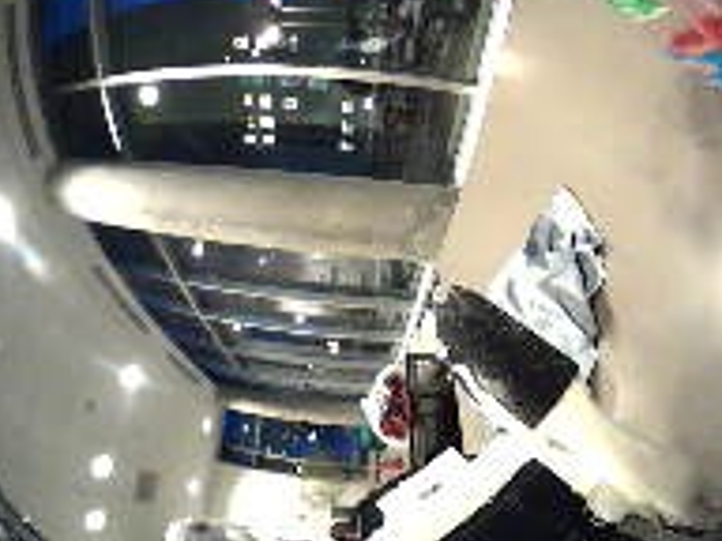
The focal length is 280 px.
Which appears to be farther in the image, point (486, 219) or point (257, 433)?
point (257, 433)

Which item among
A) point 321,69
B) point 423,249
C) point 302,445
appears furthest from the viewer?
point 302,445

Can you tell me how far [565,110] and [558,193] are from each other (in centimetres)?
14.5

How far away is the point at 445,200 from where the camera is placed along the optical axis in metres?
1.893

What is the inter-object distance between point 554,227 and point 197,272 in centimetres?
420.4

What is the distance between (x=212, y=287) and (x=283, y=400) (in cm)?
363.3

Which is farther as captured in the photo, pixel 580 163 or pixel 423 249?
pixel 423 249

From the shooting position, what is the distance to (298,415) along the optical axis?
5.955 m

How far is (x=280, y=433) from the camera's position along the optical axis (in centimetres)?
647.2

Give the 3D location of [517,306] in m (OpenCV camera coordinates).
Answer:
(0.252, 0.068, 0.431)

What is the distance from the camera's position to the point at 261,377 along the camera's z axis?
18.769 ft

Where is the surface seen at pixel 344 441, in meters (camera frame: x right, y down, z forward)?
(-0.481, 4.045, 6.400)

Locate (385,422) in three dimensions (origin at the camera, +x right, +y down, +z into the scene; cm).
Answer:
(12.7, 95.2, 170.7)

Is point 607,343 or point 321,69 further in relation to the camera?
point 321,69

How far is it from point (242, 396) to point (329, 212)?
586.6 cm

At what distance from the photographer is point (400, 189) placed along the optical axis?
1.919 m

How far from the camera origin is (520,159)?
508mm

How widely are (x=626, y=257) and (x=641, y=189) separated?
8.4 centimetres

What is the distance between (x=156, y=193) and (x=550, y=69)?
241.1cm

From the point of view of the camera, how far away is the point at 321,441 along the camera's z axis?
640.0 centimetres

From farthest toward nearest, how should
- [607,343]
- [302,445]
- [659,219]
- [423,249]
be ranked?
[302,445] > [423,249] > [607,343] > [659,219]

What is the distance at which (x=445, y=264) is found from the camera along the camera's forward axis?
105.9 centimetres

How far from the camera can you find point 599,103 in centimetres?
26.3
